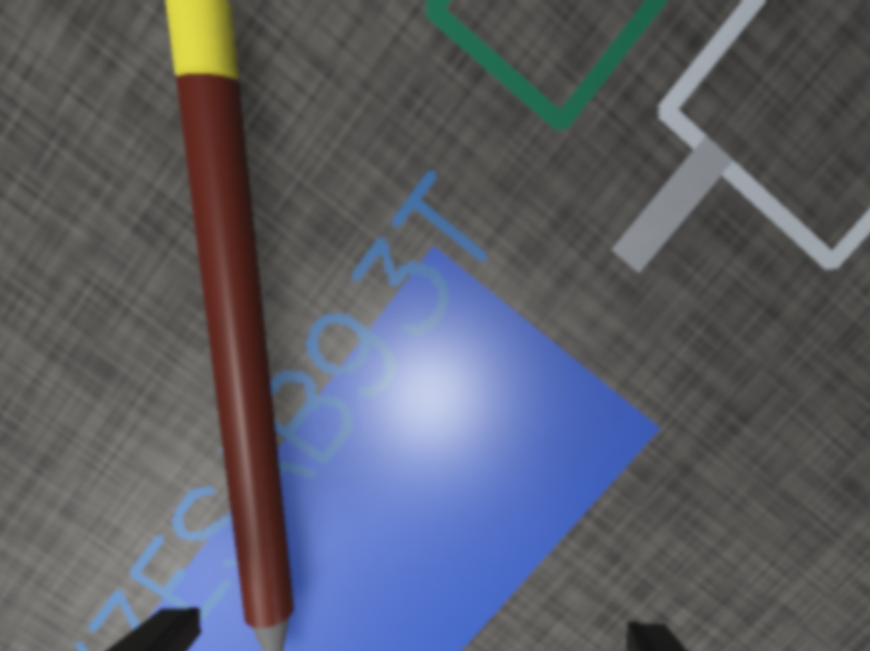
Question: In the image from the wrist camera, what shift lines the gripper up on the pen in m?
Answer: left: 0.031 m, then up: 0.057 m

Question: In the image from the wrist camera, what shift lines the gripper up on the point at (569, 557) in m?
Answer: right: 0.031 m, then up: 0.004 m

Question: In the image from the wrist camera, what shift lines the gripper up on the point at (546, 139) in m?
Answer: right: 0.024 m, then up: 0.088 m

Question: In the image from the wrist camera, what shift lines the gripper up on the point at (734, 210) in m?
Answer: right: 0.060 m, then up: 0.075 m

